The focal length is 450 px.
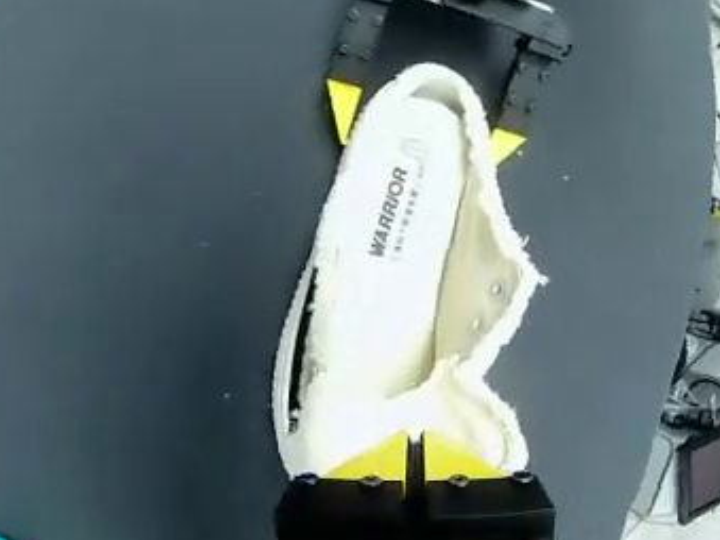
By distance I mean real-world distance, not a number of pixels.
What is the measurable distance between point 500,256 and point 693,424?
114.3 cm

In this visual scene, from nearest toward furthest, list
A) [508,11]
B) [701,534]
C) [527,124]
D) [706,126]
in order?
[508,11] → [527,124] → [706,126] → [701,534]

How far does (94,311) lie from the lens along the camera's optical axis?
0.255 meters

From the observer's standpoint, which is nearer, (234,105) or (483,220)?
(483,220)

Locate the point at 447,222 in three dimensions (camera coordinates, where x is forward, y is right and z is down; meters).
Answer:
(0.250, 0.049, -0.027)

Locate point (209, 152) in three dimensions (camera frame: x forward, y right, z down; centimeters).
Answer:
(26.1, -9.5, -7.2)

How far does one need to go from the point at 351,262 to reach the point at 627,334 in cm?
21.7

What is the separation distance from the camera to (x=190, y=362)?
0.261 m

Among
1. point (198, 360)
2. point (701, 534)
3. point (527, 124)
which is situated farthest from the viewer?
point (701, 534)

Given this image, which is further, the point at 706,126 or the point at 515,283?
the point at 706,126

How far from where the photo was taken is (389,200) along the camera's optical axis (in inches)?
9.82

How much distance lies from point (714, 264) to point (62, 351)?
1183 millimetres

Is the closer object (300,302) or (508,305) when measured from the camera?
(508,305)

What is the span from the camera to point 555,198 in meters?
0.284

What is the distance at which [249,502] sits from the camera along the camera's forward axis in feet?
0.871

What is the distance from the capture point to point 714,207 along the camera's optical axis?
1.121m

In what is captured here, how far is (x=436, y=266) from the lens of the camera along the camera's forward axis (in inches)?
9.89

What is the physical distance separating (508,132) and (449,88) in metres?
0.044

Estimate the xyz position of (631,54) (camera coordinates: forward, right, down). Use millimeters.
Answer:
(291, 219, -182)

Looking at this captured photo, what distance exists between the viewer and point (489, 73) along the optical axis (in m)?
0.279

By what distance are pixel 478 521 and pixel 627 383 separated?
11.54 inches

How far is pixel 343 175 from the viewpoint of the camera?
0.241 metres

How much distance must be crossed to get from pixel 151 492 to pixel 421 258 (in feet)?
0.789
